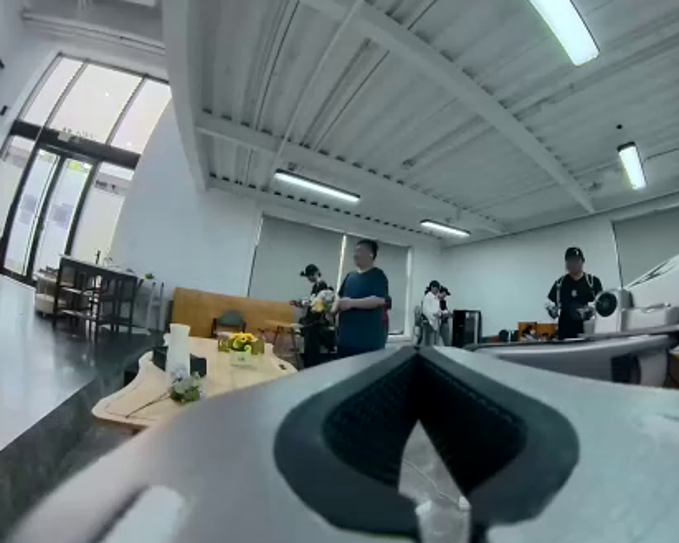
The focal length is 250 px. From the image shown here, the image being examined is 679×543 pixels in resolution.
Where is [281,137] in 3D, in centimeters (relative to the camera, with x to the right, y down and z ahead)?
(-75.3, -154.1, 275.9)

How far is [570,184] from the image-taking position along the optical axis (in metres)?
2.124

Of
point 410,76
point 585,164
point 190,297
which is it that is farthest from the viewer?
point 190,297

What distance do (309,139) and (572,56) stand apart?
265.1cm

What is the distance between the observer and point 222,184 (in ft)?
14.013

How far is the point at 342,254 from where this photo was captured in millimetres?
5341

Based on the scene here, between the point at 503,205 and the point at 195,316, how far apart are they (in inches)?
207.71

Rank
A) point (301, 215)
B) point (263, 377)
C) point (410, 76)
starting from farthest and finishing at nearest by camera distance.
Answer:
point (301, 215) → point (410, 76) → point (263, 377)

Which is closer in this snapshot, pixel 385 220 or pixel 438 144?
pixel 438 144

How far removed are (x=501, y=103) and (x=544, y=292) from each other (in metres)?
3.718

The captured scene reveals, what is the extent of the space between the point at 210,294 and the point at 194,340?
2.536 meters

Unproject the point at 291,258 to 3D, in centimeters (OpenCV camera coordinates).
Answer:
(-91.5, -24.1, 491.4)

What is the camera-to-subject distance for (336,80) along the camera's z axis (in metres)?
1.751

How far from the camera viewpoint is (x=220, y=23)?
133.0 cm

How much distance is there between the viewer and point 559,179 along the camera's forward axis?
2061 mm

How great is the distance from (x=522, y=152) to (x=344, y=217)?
12.058ft

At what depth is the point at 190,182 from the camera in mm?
4107

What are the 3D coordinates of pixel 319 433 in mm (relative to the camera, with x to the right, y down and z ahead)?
(-9, 53, 80)

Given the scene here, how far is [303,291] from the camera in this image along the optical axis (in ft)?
16.360

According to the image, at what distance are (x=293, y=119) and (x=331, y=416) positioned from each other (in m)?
2.512

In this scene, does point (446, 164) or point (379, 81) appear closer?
point (379, 81)

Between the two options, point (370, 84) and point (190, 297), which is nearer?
point (370, 84)

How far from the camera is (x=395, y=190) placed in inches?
134.21
